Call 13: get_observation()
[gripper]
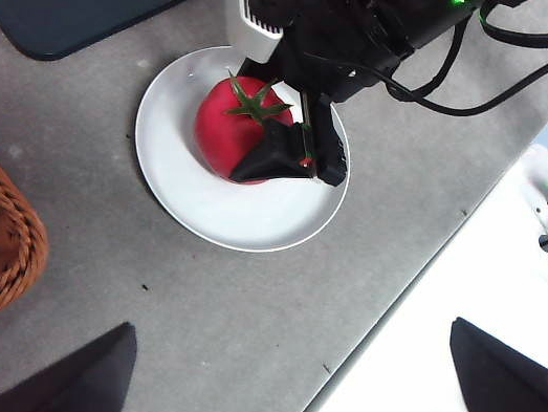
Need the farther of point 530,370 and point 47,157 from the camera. point 47,157
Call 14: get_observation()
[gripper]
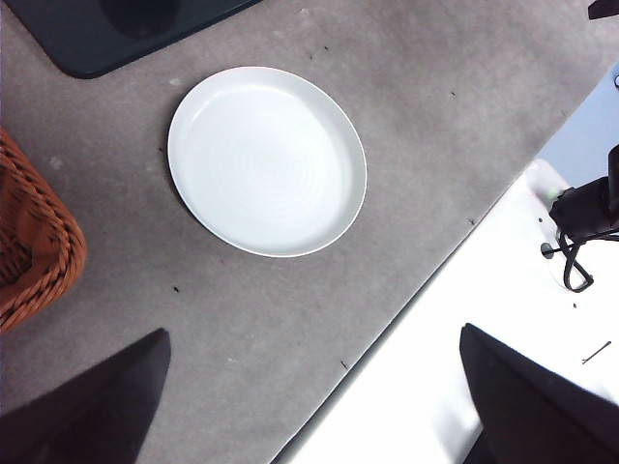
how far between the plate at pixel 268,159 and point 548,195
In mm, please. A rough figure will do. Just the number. 357
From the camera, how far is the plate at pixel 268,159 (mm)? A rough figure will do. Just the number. 415
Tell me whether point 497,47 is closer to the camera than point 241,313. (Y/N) N.
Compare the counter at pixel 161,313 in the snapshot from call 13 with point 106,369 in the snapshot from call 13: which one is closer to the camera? point 106,369 in the snapshot from call 13
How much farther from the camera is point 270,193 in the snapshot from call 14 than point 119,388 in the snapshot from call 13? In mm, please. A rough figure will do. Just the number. 294
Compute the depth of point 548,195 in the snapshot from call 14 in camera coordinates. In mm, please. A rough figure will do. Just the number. 545
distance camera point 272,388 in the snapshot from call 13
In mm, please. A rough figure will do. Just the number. 368
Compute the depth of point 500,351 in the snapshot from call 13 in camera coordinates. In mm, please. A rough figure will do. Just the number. 97
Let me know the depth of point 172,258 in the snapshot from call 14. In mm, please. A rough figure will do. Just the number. 362
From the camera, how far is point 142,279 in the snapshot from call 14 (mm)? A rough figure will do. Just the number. 350
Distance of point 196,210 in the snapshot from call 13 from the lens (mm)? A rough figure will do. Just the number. 387
